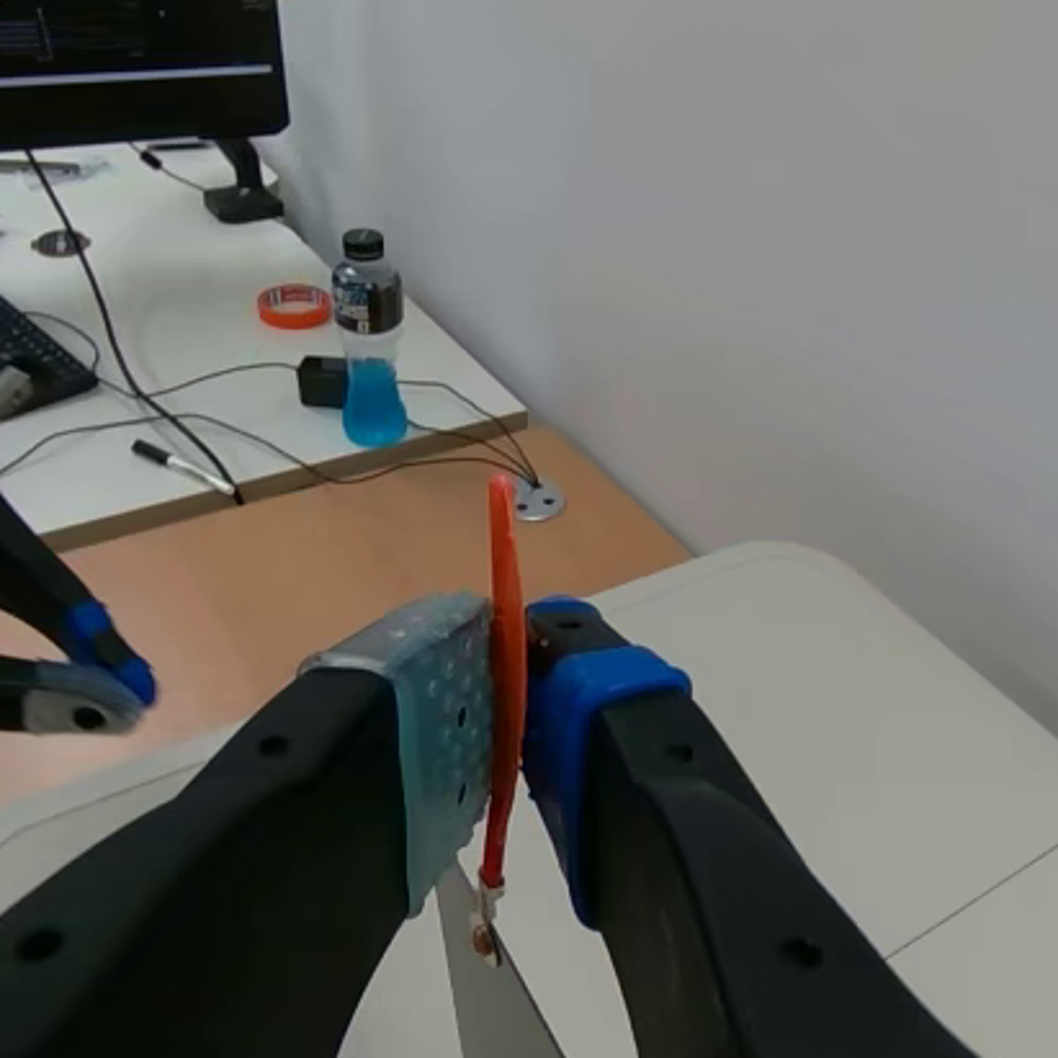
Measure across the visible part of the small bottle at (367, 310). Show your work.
Physical span ≈ 22.5 cm
Opposite edges: (366, 230), (371, 446)
Apparent span = √((371 - 366)² + (446 - 230)²) = 216 px
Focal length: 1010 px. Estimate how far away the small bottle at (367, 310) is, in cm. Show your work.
Depth = focal length × physical span / apparent span = 1010 × 22.5 / 216 = 105.2 cm
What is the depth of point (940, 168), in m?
0.650
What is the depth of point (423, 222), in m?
1.252
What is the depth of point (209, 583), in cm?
91.5
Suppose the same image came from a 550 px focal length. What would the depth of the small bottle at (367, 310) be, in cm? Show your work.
Depth = focal length × physical span / apparent span = 550 × 22.5 / 216 = 57.3 cm
